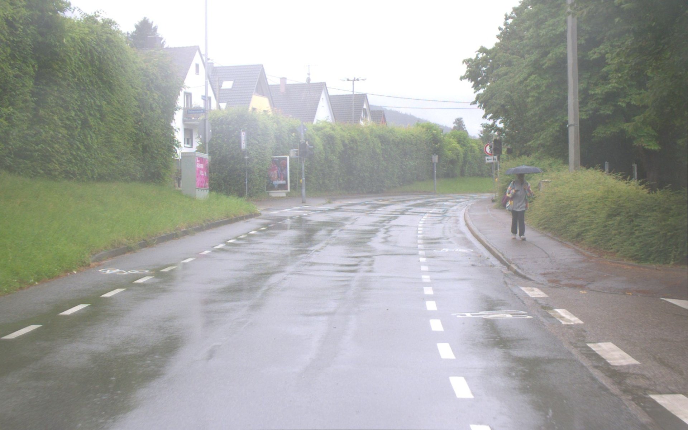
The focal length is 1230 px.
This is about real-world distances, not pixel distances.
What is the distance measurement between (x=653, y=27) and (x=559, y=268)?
4.39 metres

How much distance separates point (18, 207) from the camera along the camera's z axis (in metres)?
24.1

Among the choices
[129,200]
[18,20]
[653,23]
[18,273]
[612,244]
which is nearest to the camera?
[18,273]

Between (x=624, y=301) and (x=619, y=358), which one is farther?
(x=624, y=301)

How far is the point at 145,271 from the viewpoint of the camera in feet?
64.7

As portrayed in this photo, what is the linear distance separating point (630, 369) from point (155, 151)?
32525 millimetres

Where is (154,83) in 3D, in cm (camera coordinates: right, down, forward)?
(-611, -412, 4018)

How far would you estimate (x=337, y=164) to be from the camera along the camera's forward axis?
77.0 metres

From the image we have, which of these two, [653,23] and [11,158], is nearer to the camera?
[653,23]

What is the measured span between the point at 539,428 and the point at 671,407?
1.22 meters

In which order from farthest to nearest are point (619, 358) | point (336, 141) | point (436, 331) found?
1. point (336, 141)
2. point (436, 331)
3. point (619, 358)

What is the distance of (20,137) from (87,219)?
3.14 m

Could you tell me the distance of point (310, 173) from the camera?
7116 cm

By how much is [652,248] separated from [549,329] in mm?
7547

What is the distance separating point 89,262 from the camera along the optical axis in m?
20.2

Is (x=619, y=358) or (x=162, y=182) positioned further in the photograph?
(x=162, y=182)

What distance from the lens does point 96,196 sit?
96.6 ft

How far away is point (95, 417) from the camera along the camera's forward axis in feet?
26.7

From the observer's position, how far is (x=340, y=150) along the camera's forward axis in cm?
7657

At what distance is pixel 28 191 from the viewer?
85.6 feet

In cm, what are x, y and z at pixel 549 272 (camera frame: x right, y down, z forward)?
(333, 98, 1971)

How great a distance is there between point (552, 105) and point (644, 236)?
30713 mm

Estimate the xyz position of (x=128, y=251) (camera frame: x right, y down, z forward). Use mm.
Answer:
(-4023, 764, 23187)
